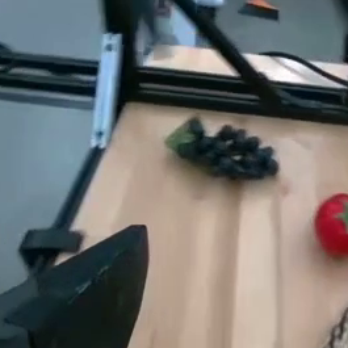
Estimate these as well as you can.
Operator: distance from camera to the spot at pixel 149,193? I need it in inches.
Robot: 20.3 in
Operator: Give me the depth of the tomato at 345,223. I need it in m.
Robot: 0.404 m
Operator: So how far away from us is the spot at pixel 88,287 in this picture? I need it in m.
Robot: 0.077 m
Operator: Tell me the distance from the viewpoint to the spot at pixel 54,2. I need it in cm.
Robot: 268.9 cm
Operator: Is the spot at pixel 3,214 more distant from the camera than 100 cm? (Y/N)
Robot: Y
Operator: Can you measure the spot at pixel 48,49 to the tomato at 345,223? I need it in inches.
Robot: 84.8 in
